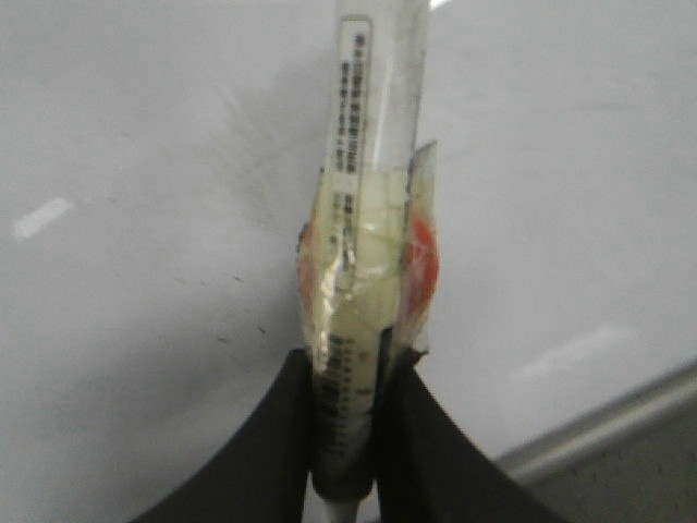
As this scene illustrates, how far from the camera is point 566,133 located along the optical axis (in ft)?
0.512

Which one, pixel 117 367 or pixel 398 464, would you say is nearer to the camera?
pixel 398 464

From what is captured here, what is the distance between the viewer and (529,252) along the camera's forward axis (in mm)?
170

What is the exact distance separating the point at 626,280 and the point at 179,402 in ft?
0.501

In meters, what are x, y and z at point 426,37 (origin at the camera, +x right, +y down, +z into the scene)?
(0.020, -0.052, 0.140)

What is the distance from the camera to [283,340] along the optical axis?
170mm

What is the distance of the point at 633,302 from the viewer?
0.608 ft

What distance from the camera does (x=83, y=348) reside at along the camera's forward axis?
0.162m

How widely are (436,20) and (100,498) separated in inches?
7.32

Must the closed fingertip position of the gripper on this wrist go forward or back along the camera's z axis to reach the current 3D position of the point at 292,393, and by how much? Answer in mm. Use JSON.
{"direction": "back", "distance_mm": 24}

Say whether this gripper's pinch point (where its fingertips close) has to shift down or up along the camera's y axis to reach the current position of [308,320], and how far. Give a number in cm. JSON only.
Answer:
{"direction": "up", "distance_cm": 1.8}

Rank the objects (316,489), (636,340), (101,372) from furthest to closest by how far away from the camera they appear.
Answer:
(636,340)
(101,372)
(316,489)

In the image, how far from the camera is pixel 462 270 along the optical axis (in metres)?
0.169

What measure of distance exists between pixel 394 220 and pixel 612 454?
175 mm

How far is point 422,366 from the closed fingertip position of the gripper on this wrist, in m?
0.071

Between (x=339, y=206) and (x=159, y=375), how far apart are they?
0.111m

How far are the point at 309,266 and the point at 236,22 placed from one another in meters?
0.070

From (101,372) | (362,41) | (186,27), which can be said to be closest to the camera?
(362,41)

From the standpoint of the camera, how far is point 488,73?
146 mm

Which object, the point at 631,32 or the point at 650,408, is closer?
the point at 631,32

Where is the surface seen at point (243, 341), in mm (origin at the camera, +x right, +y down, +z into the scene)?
(-33, 32, 169)

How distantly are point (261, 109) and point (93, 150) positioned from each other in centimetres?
4.5

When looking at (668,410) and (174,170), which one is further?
(668,410)

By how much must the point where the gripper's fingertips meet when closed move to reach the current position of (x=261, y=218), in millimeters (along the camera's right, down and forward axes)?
(-24, -39, 36)

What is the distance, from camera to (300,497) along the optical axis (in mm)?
65

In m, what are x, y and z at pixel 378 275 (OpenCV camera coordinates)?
(0.005, 0.006, 0.090)

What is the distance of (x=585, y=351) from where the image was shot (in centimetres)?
19.1
